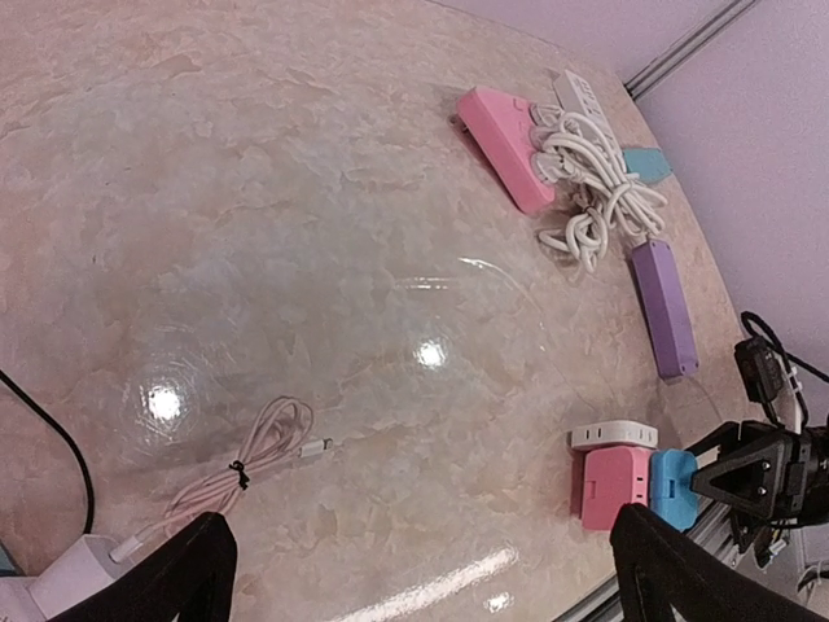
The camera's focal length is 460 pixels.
How far should the end effector advance along its axis to be level with the pink socket cube at (496, 117)? Tell me briefly.
Approx. 383 mm.

If the end effector should aim straight at the pink socket cube at (496, 117), what in-plane move is needed? Tell me briefly.
78 mm right and 75 mm up, then it's aligned.

How close are the fingertips to the white adapter at (609, 433), distance-wise? Tell me briefly.
Roughly 273 mm.

